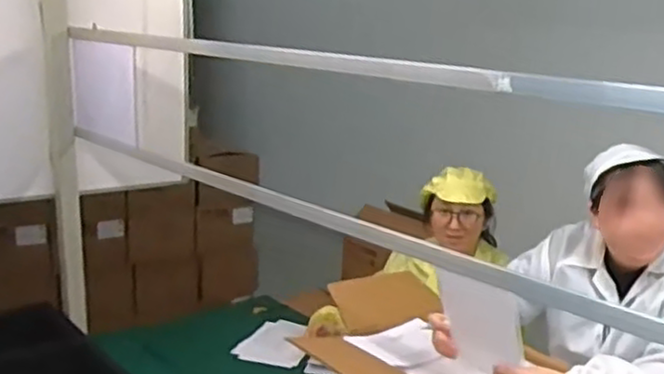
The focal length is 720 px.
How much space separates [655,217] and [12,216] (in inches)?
87.98

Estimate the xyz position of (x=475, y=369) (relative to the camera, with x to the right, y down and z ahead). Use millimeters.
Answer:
(258, 327, 1249)

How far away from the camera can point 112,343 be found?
5.712ft

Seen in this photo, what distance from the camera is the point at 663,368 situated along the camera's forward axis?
119.4 centimetres

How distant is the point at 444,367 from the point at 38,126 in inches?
41.35

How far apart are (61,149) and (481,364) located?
1099 mm

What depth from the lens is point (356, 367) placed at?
1.337 meters

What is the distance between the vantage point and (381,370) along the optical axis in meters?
1.343

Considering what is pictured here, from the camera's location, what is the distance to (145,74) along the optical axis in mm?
1828

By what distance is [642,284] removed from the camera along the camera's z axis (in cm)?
140.2

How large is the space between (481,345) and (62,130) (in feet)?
3.582

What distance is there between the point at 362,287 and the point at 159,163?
0.537 metres

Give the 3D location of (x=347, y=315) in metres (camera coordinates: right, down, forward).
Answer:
(0.038, 0.289, 1.609)

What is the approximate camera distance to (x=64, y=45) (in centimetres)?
172.1

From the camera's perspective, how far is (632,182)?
133.4cm

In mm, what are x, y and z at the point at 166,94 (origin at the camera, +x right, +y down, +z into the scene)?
(-401, -226, 1909)

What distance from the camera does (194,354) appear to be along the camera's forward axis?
1.795 meters
